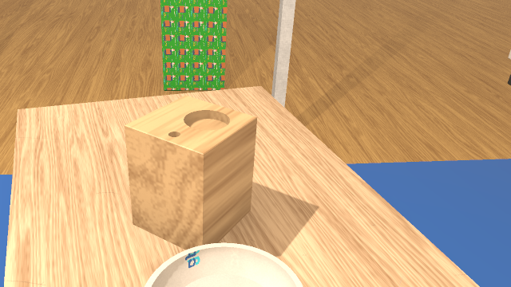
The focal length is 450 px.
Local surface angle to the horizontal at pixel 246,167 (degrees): 90
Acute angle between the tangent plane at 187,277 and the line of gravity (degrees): 48
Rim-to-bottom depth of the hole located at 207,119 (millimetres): 7
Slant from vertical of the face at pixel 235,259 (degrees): 39
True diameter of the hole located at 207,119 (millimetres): 30
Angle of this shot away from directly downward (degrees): 61
